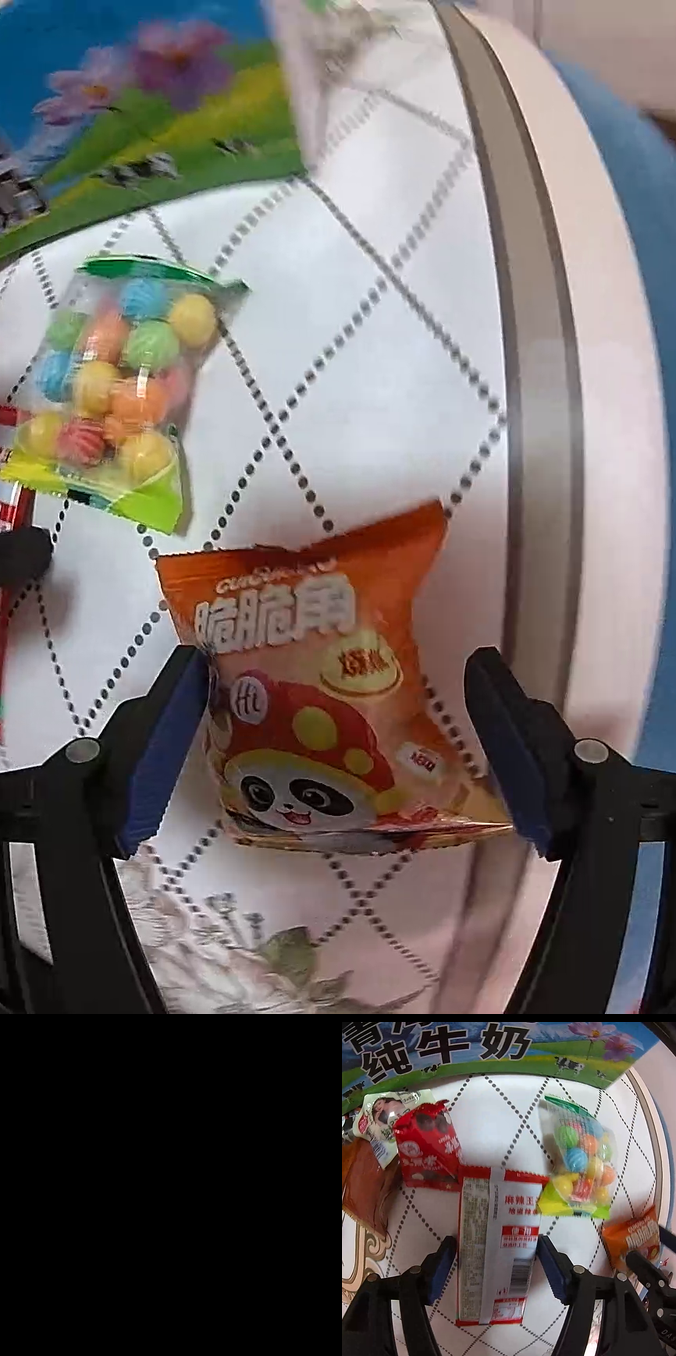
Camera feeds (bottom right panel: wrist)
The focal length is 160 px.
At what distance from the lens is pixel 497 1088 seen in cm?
10.4

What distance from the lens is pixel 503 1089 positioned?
0.105m

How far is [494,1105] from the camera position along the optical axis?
103 millimetres

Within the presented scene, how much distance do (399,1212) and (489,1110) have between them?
0.097 meters

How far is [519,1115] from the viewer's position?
0.105 metres

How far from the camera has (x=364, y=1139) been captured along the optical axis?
0.079 m

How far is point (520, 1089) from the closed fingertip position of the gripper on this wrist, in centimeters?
12.2

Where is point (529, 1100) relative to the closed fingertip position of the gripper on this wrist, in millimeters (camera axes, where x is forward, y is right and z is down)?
(-22, 28, -107)

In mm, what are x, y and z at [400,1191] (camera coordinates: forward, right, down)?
(92, -76, 1)

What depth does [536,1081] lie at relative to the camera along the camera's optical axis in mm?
110

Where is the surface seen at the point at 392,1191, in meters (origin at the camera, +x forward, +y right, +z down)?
(0.091, -0.083, 0.001)

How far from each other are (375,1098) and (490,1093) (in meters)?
0.096

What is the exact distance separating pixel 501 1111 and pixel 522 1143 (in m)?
0.028

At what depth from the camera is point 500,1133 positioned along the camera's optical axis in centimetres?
10.2

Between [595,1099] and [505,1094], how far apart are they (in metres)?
0.090

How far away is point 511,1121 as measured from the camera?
0.104m

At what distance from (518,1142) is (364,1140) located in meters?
0.121

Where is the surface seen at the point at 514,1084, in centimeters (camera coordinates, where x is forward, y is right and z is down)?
(10.6, 0.6, -8.3)

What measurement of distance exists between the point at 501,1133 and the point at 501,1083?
0.152 ft

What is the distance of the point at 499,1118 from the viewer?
0.337 ft
